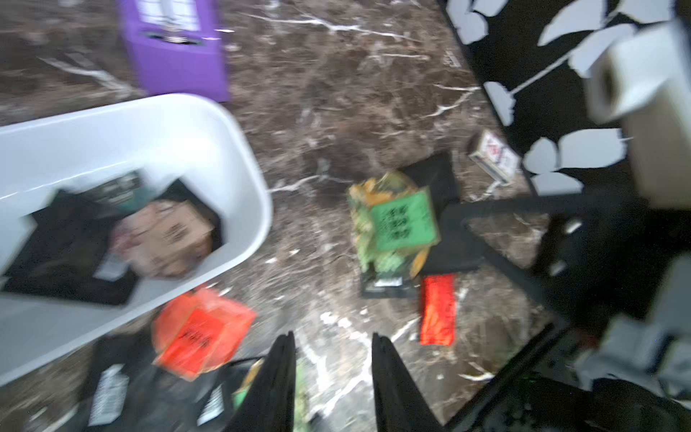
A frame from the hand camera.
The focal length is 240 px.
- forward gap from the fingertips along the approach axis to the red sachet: 4 in.
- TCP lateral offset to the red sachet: Left 5 in.
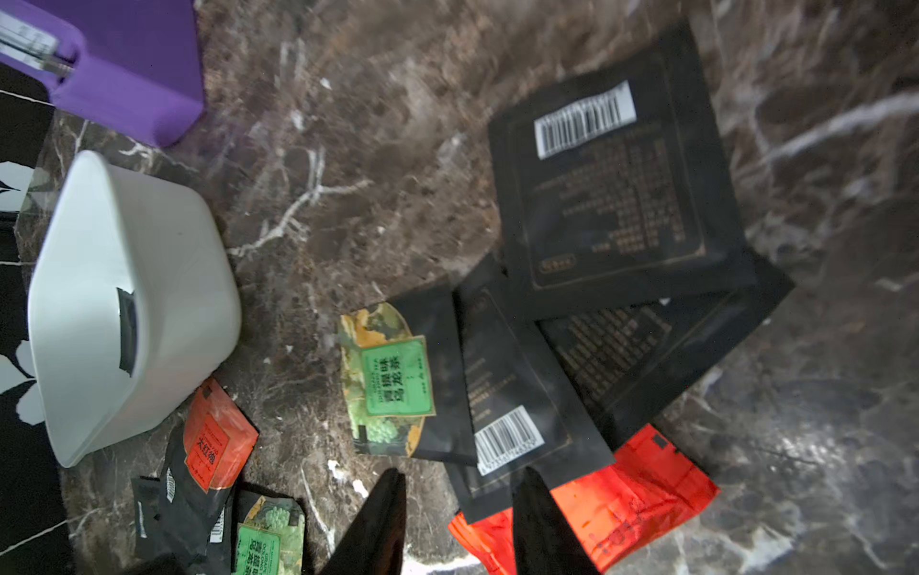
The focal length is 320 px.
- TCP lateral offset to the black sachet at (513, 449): Right 1 in.
